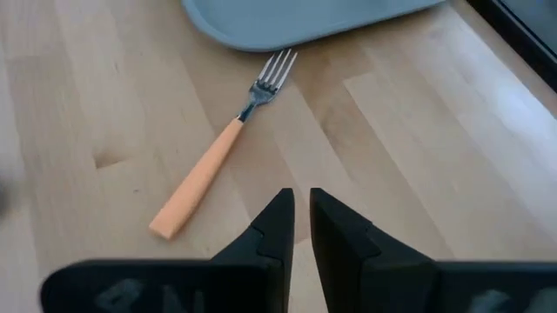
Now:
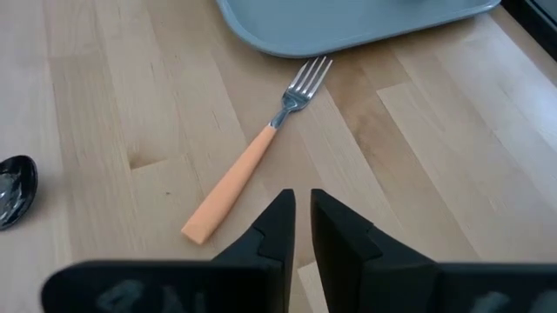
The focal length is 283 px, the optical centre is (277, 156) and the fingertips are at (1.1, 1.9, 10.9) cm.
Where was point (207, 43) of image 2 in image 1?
[174, 40]
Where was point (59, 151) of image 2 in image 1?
[20, 152]
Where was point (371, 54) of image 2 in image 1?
[336, 45]
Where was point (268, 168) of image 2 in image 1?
[237, 161]
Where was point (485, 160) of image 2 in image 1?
[450, 146]
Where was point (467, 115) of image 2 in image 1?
[431, 102]
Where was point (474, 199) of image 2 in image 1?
[440, 185]
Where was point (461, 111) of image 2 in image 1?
[425, 99]
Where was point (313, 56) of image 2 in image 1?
[278, 49]
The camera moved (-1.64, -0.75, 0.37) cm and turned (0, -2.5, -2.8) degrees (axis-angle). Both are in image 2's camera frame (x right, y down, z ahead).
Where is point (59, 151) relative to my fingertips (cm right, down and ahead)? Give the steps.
In image 1: (20, 152)
Lens distortion: small
Corrected for the turn = (20, 152) rotated by (0, 2.5, 2.8) degrees = (42, 140)
Disparity in x = 42 − 59 = -17 px
Pixels from centre = 42 − 277 = -235 px
Depth = (focal length × move right − pixels from centre × move ahead) ÷ disparity = (283 × (-1.64) − (-235) × 0.37) ÷ (-17) = (-464.12 − (-86.95)) ÷ (-17) = -377.17 ÷ (-17) = 22.2 cm
Right of the camera ≈ -17.3 cm
Down from the camera ≈ -0.4 cm
From the fingertips = (right, down, depth) − fingertips = (-17.3, -0.4, 22.2) − (1.1, 1.9, 10.9) = (-18.4, -2.3, 11.3) cm
Would the fingertips close on that exact spot? no
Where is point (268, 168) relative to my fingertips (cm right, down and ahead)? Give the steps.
In image 1: (237, 161)
Lens distortion: small
Corrected for the turn = (237, 161) rotated by (0, 2.5, 2.8) degrees = (249, 159)
Disparity in x = 249 − 268 = -19 px
Pixels from centre = 249 − 277 = -28 px
Depth = (focal length × move right − pixels from centre × move ahead) ÷ disparity = (283 × (-1.64) − (-28) × 0.37) ÷ (-19) = (-464.12 − (-10.36)) ÷ (-19) = -453.76 ÷ (-19) = 23.9 cm
Right of the camera = (x − centre x) × depth ÷ focal length = (268 − 277) × 23.9 ÷ 283 = -0.8 cm
Down from the camera = (y − centre y) × depth ÷ focal length = (168 − 156) × 23.9 ÷ 283 = 1.0 cm
From the fingertips = (right, down, depth) − fingertips = (-0.8, 1.0, 23.9) − (1.1, 1.9, 10.9) = (-1.9, -0.9, 13.0) cm
Would the fingertips close on that exact spot? no
